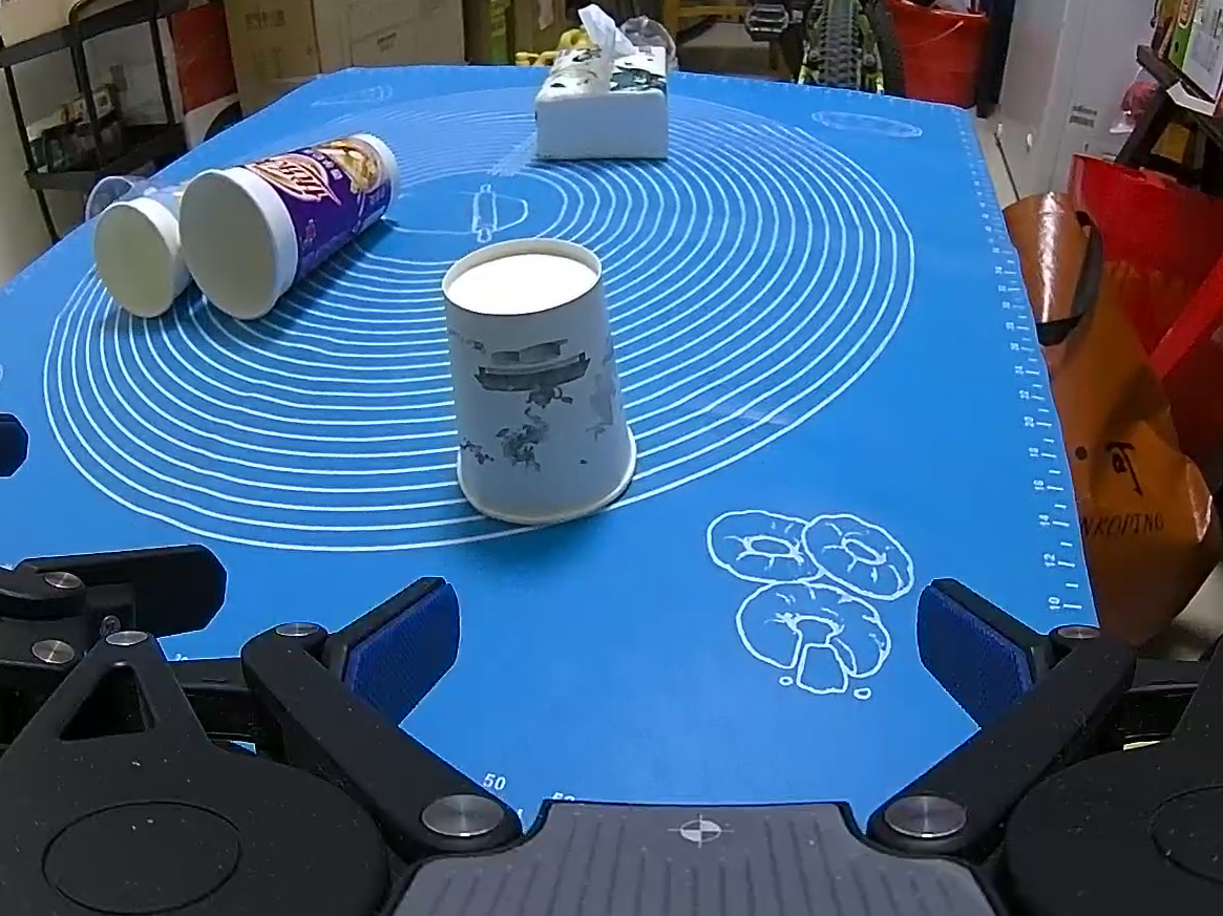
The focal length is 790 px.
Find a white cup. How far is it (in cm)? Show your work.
Position in the image: (547, 449)
Edge pixels: (527, 240), (552, 522)
Size in pixels = √((552 − 527)² + (522 − 240)²) = 283 px
Actual size ≈ 9.6 cm
Distance from the camera = focal length × actual size ÷ size in pixels = 790 × 9.6 ÷ 283 = 26.8 cm
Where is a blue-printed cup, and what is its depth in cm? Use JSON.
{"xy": [256, 227], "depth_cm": 33.1}
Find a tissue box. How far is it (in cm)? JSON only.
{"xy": [594, 108], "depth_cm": 50.1}
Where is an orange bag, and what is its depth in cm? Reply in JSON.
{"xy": [1148, 511], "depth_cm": 63.2}
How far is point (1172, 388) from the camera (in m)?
0.774
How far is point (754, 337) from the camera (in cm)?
36.0
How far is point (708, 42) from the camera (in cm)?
247.5
